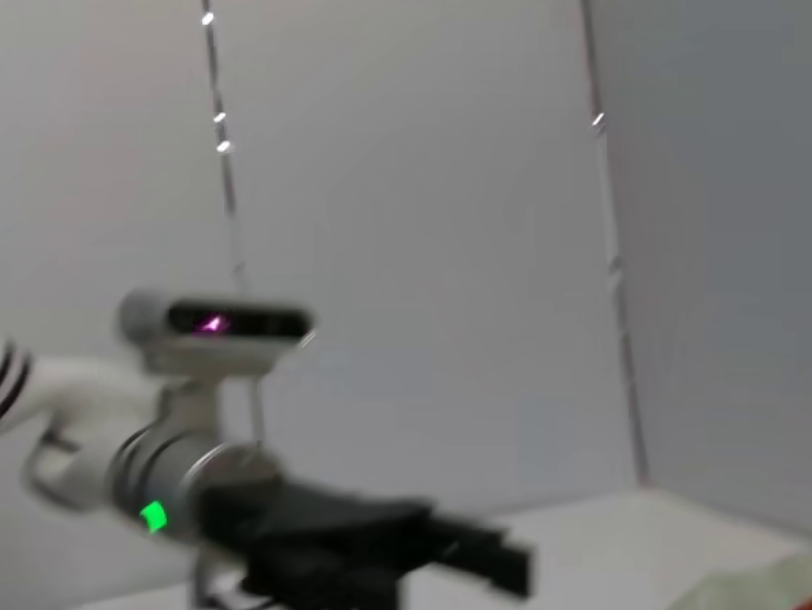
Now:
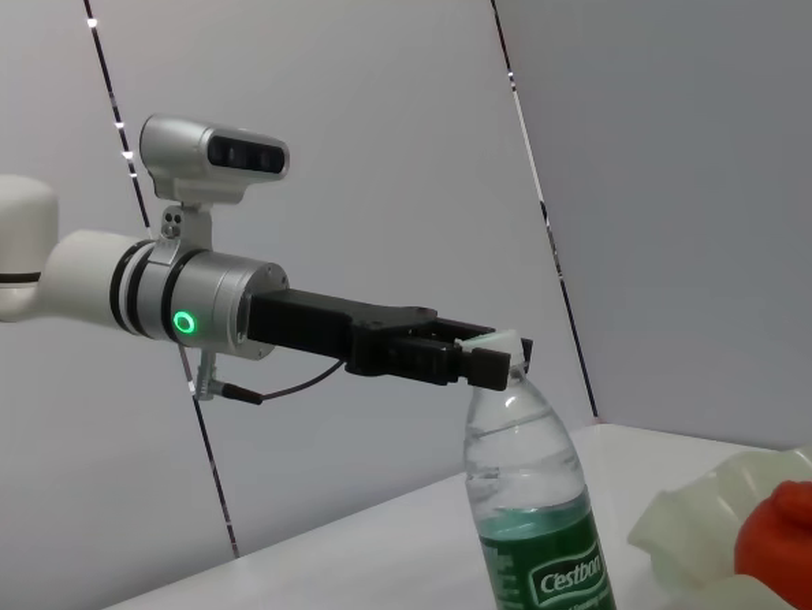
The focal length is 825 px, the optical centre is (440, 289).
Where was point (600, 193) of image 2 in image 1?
[682, 256]
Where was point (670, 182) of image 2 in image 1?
[756, 257]
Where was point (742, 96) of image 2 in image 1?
out of view
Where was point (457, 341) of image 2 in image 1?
moved
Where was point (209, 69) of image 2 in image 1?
[318, 87]
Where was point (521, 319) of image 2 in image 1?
[584, 367]
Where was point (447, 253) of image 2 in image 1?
[520, 293]
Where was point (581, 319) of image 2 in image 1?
[645, 376]
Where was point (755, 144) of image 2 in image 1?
out of view
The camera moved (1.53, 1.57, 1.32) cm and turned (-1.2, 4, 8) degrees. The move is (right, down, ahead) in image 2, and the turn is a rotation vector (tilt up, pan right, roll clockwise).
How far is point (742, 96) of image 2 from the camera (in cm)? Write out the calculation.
In image 1: out of view, so can't triangulate
Depth ≈ 64.0 cm
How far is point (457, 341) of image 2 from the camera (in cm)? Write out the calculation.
In image 1: it moved, so can't triangulate
Depth ≈ 42.7 cm
